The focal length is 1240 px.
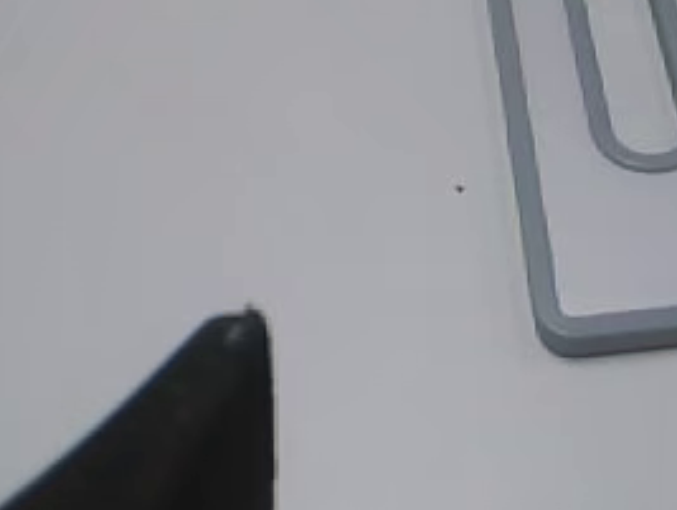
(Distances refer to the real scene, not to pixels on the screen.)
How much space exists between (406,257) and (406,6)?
0.111m

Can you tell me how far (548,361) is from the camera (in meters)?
0.376

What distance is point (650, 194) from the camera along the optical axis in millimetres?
394

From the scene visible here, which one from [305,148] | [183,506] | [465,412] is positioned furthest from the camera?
[305,148]

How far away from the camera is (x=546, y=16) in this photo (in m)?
0.442

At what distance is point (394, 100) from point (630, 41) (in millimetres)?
87

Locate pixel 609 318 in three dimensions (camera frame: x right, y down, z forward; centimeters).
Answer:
(8.1, 1.9, 37.2)

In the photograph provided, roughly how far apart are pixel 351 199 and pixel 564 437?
4.26 inches

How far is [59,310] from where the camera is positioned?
41.0 cm

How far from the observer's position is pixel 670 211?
15.35 inches

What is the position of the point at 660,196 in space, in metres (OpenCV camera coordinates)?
(0.103, -0.018, 0.393)

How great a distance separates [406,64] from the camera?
445 millimetres

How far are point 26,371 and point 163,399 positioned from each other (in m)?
0.309

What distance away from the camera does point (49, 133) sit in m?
0.451

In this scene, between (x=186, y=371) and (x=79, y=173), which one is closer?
(x=186, y=371)

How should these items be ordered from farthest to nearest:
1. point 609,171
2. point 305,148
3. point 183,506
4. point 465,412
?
1. point 305,148
2. point 609,171
3. point 465,412
4. point 183,506

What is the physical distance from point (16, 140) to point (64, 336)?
8.5 centimetres

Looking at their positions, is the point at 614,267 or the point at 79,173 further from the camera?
the point at 79,173

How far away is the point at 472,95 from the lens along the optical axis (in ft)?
1.423

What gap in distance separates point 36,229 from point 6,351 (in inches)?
1.74

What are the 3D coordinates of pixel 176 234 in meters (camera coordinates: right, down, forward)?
(-0.053, -0.007, 0.420)

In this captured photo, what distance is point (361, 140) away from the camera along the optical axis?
43.0 cm

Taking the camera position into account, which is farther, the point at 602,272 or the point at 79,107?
the point at 79,107
